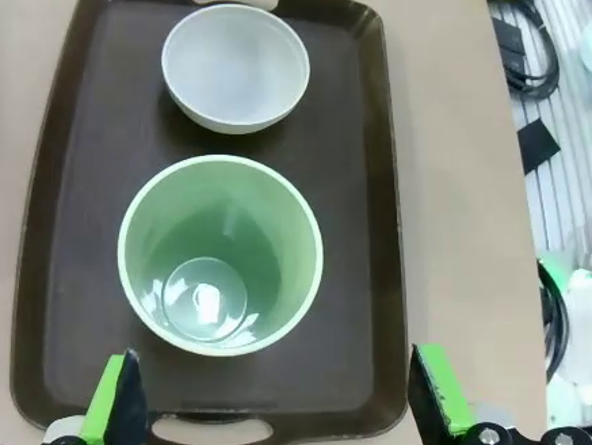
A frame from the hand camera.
### Between the surface at (443,56) and the surface at (86,379), which is nearer the lens?
surface at (86,379)

### Give me the range from the camera to the surface at (374,206). I need it in metres.
0.409

### What distance is there between the surface at (220,72) and the surface at (86,379) (metres)?
0.269

